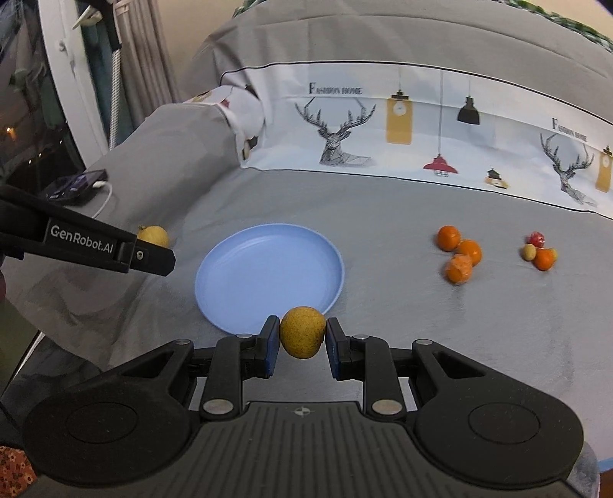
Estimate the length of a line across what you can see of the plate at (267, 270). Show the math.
True span ≈ 20.0 cm
Edges: (195, 298), (340, 254)
Apparent span = sqrt((340 - 195)^2 + (298 - 254)^2) = 152 px
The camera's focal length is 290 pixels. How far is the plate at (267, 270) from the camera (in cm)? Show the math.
Depth = focal length * true span / apparent span = 290 * 20.0 / 152 = 38.2 cm
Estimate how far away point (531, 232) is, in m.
0.406
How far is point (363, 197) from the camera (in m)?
0.518
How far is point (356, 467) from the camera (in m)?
0.039
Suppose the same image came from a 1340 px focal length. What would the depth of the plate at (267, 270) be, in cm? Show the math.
Depth = focal length * true span / apparent span = 1340 * 20.0 / 152 = 176.3 cm
